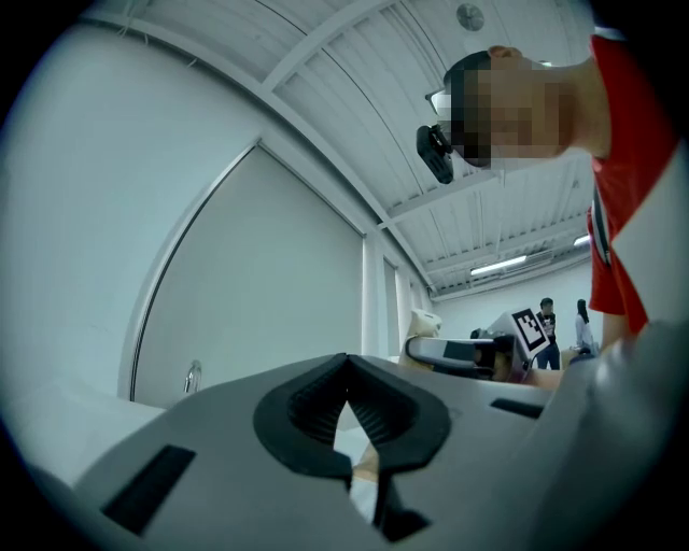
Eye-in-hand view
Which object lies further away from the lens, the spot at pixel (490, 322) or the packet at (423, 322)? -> That would be the spot at pixel (490, 322).
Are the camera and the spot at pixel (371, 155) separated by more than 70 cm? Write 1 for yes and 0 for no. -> 1
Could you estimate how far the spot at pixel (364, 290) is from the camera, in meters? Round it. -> About 1.65 m.
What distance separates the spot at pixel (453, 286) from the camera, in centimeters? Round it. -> 373 cm, roughly.
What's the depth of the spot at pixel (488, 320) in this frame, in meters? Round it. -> The spot at pixel (488, 320) sits about 2.95 m away.
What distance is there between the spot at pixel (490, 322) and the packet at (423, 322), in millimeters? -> Roughly 4318 mm.
